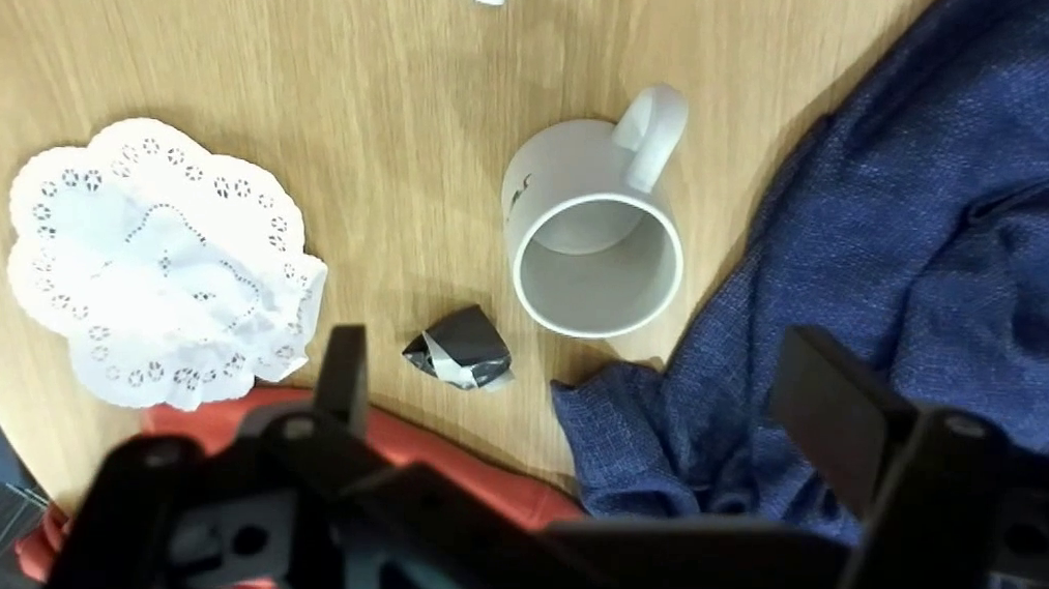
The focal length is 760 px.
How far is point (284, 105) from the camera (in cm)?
47.0
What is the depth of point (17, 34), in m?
0.460
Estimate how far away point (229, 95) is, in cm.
47.0
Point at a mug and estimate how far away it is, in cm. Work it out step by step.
Pixel: (588, 218)
Edge pixels: (589, 336), (596, 121)
Apparent span = √((596 − 589)² + (336 − 121)²) = 215 px
True span ≈ 12.6 cm
Depth = focal length × true span / apparent span = 760 × 12.6 / 215 = 44.5 cm
